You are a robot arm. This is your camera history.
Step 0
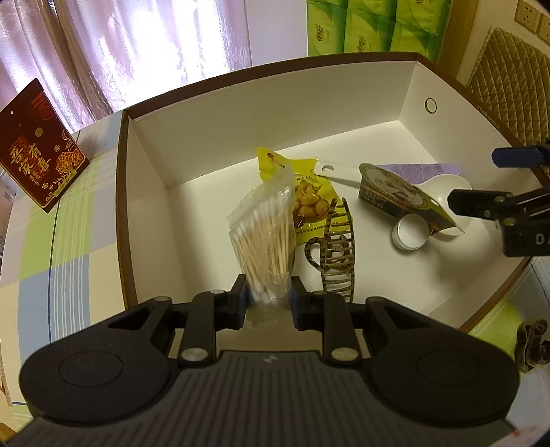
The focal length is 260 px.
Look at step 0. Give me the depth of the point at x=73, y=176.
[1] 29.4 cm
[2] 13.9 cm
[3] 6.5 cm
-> [1]
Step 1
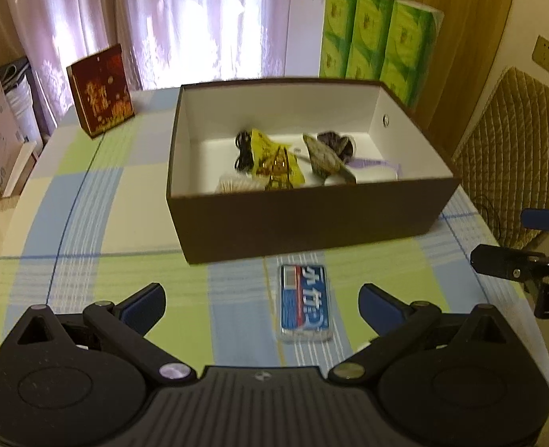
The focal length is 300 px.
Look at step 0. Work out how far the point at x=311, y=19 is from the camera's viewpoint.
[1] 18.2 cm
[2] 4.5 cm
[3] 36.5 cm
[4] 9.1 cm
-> [3]
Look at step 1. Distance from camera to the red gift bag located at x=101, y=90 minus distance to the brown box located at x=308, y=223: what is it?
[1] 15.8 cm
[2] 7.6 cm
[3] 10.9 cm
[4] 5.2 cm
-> [3]
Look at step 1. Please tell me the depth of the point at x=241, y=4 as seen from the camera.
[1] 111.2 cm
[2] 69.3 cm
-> [1]
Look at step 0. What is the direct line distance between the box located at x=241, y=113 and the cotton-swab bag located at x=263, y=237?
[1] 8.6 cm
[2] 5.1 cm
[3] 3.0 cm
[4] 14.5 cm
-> [4]
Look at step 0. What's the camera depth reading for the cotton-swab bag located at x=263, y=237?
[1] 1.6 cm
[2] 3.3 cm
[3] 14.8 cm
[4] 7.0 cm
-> [3]
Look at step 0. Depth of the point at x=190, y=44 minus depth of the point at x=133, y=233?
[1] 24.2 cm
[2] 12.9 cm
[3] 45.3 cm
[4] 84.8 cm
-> [4]
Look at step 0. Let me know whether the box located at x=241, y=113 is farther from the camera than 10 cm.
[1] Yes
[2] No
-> [1]
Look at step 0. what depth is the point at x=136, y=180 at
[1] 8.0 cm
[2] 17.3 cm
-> [2]
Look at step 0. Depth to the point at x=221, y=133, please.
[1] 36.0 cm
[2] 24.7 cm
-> [2]
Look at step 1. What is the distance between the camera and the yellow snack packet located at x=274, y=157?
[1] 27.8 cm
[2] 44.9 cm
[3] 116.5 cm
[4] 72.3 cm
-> [2]
